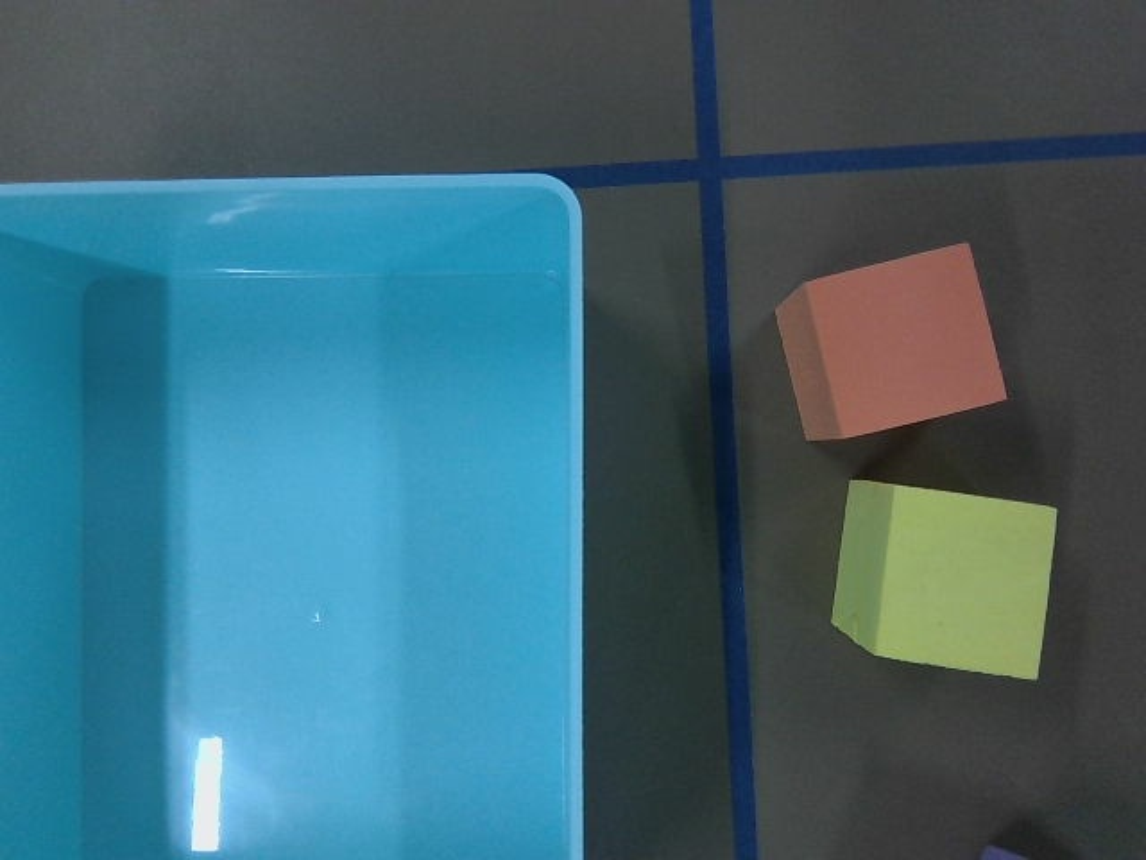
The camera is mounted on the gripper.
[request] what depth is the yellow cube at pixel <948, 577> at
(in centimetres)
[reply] 30.6 cm.
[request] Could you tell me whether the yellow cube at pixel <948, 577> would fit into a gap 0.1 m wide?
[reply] Yes.
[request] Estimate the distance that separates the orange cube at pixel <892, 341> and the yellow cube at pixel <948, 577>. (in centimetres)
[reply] 9.0 cm.
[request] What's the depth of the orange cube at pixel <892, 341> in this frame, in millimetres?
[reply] 308 mm.
